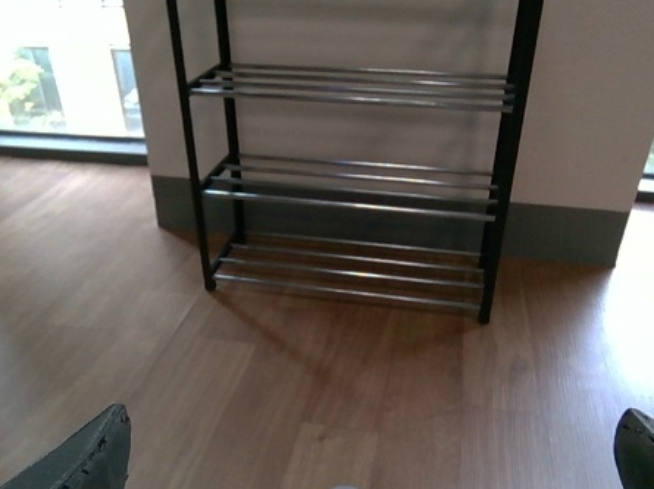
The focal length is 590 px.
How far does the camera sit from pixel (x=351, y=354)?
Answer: Depth: 90.9cm.
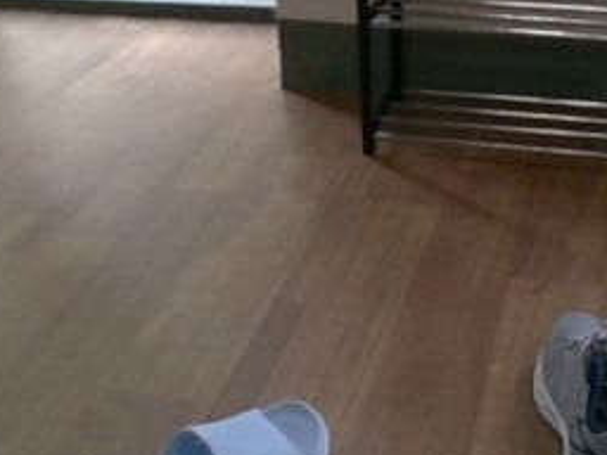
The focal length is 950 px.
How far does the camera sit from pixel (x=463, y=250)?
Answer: Depth: 111.7cm.
